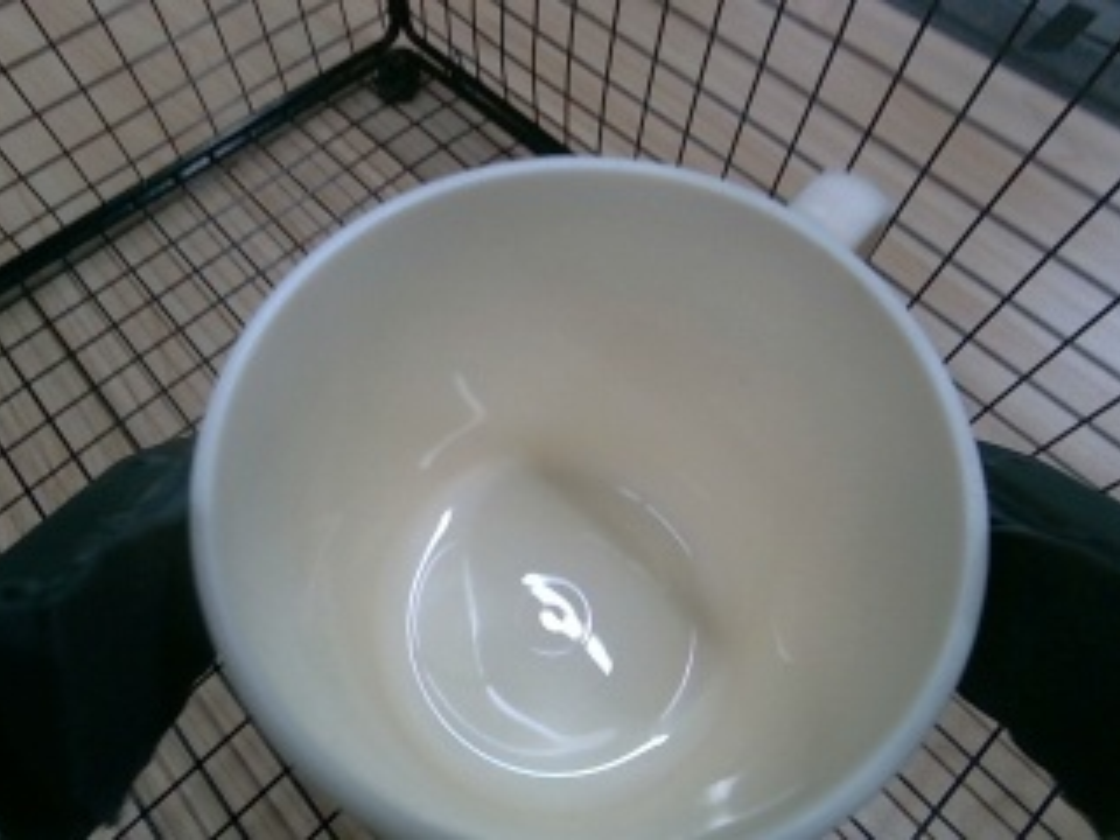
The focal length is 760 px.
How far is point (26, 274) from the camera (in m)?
0.212
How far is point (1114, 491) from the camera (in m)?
0.176
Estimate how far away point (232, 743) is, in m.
0.157
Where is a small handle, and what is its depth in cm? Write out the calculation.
Position in the image: (841, 204)
Edge pixels: (811, 183), (879, 226)
Size in the image = √((879 - 811)² + (226 - 183)²) = 80 px
True size ≈ 1.2 cm
Depth = focal length × true size / size in the image = 760 × 1.2 / 80 = 11.4 cm
